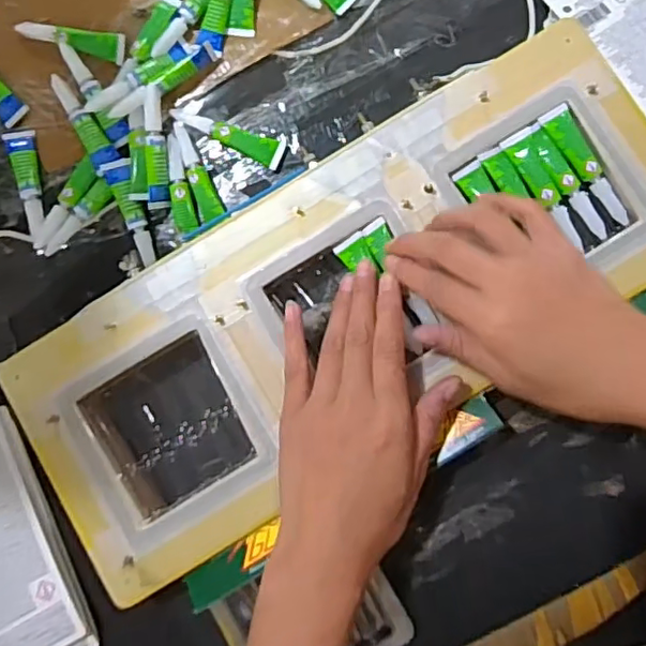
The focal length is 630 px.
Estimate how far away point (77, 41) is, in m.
0.441
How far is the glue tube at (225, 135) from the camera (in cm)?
43.6
